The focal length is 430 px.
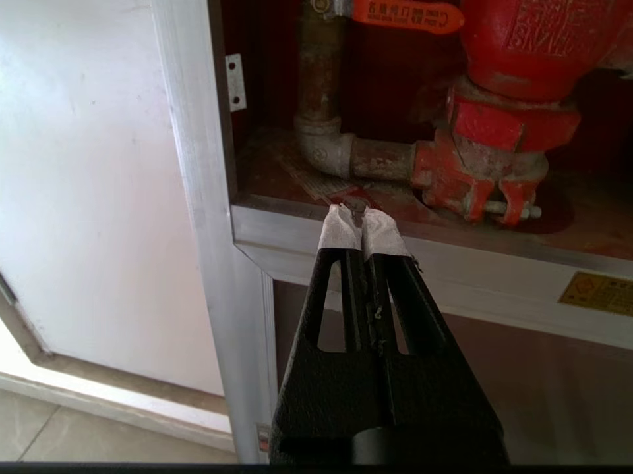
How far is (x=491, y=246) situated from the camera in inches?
12.18

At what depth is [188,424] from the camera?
1085 millimetres

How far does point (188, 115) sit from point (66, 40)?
0.351m

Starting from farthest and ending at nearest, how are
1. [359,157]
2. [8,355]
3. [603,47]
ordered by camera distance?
[8,355] > [359,157] > [603,47]

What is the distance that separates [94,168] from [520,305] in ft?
1.966

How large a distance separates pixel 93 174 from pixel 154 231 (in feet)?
0.405

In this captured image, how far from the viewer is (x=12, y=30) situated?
1.726ft

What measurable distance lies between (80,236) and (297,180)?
55.0 centimetres

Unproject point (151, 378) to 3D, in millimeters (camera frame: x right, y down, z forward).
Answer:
(-398, 343, 1052)

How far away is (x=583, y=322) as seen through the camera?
0.325 m

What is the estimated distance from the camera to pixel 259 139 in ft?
1.401

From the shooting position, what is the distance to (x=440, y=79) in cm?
38.6

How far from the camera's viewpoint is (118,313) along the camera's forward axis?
0.889m

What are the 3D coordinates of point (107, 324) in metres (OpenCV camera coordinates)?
(-0.446, 0.187, 0.929)

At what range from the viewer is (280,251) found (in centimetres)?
35.2

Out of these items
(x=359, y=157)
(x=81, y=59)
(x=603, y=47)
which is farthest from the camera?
(x=81, y=59)

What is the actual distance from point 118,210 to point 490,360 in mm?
582

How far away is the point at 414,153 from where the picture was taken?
35.5 cm

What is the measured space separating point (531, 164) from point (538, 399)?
23.1 centimetres

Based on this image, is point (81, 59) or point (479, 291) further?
point (81, 59)

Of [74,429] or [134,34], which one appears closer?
[134,34]

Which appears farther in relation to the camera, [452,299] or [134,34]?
[134,34]

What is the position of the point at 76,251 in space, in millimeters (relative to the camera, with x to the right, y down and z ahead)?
(-435, 26, 789)
